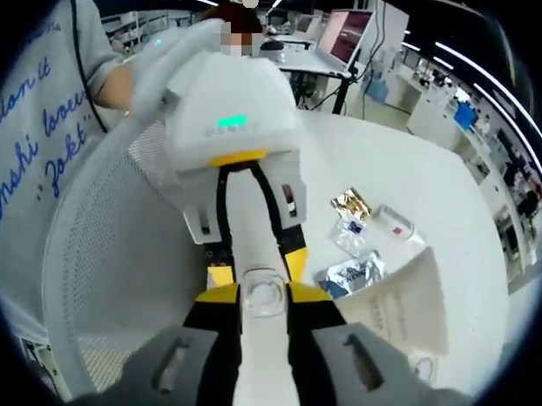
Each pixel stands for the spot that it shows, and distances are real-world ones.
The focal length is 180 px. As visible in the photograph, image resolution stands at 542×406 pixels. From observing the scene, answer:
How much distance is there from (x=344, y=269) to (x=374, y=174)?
0.233m

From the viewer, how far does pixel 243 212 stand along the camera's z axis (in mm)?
277

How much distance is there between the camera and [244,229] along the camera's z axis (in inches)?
10.27

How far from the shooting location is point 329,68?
1.359 ft

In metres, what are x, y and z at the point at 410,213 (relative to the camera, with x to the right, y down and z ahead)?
(0.295, 0.023, 0.304)

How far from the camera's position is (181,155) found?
60 mm

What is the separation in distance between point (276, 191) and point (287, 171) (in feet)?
0.054

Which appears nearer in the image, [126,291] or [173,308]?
[126,291]

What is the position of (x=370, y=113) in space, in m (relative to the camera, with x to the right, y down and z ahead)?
(1.398, -1.240, 2.064)

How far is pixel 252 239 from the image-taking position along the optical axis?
0.254 m

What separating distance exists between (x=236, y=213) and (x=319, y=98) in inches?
78.18

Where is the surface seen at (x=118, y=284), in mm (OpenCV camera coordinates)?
(-172, 94, 139)

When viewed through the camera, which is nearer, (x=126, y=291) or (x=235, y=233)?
(x=126, y=291)

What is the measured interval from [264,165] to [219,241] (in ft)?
0.223

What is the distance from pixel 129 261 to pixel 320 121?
1.681 ft

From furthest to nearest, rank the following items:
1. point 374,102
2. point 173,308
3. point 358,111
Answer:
1. point 374,102
2. point 358,111
3. point 173,308

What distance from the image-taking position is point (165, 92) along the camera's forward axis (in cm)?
5.6

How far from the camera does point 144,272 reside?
0.604 ft

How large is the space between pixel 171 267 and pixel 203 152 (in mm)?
236

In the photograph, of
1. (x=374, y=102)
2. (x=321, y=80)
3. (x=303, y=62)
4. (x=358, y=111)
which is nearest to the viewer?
(x=303, y=62)

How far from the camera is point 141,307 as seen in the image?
0.162m

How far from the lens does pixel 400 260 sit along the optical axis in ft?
0.804
